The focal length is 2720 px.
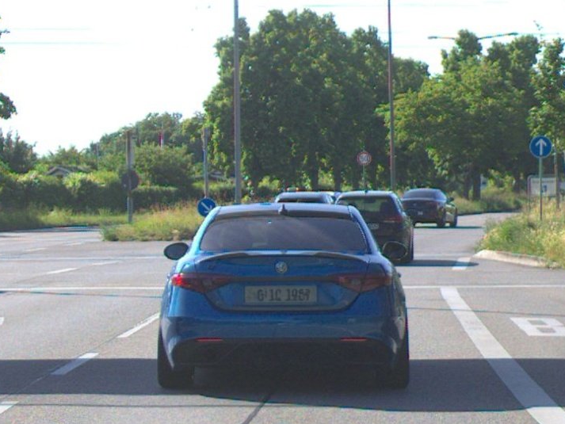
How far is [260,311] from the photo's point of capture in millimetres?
19180

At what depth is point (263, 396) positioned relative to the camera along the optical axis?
63.5ft

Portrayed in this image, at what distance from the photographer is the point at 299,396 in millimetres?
19404

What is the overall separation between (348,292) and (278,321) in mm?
560

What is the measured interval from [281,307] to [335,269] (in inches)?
18.3

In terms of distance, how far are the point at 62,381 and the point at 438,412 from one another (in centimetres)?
395

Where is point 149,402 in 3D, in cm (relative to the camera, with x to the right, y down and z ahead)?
(-94, 134, 1922)

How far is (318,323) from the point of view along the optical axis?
62.3 feet

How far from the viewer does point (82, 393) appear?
19.9 m

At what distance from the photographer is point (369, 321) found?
1909 cm

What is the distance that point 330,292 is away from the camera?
19.3 metres

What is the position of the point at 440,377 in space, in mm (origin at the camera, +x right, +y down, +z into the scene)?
(1244, 1290, 21271)

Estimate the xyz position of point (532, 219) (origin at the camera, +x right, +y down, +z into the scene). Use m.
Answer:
(5.38, 0.17, 58.27)

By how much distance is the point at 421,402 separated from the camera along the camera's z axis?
749 inches

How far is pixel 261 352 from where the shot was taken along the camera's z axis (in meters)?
19.1
